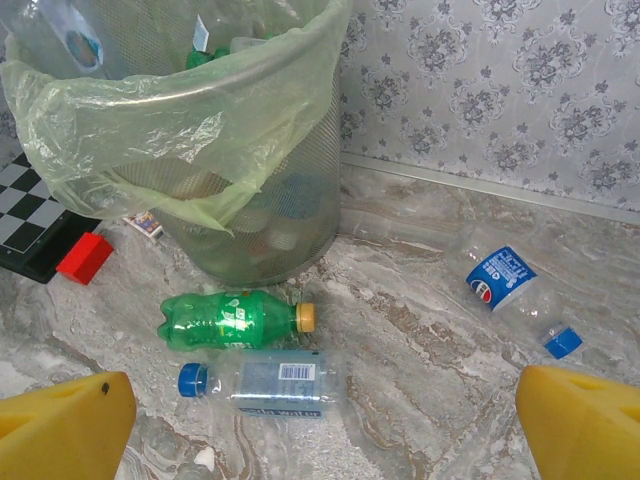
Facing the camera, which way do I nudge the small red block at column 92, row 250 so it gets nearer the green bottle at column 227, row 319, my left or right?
left
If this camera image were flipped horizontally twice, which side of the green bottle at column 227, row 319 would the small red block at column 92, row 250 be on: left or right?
left
